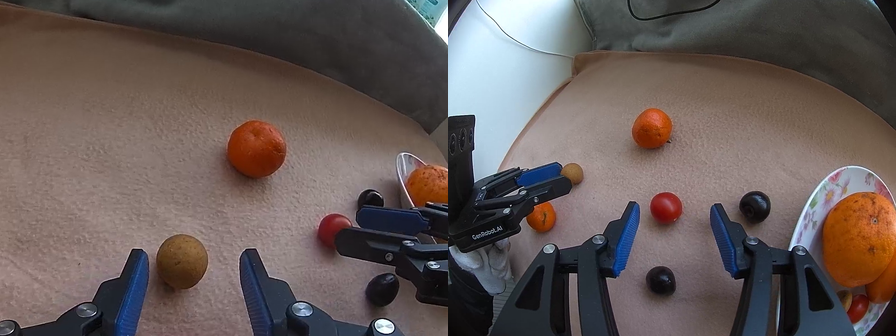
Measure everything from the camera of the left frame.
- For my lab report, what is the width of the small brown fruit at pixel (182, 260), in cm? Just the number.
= 2.4
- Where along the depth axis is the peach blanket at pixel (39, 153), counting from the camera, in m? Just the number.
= 0.154
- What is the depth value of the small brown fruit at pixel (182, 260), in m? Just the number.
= 0.121
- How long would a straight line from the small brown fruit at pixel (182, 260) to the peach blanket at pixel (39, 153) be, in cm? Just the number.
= 10.9
